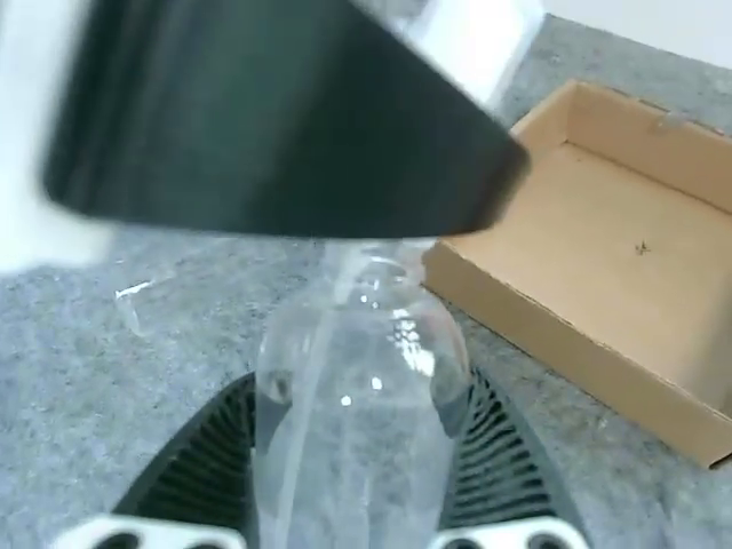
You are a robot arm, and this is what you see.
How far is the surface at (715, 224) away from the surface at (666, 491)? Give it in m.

I get 0.152 m.

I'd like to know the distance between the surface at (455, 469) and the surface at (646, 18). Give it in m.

That's roughly 0.411 m.

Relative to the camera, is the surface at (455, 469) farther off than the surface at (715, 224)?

No.

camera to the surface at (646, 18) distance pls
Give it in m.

0.383 m or so.

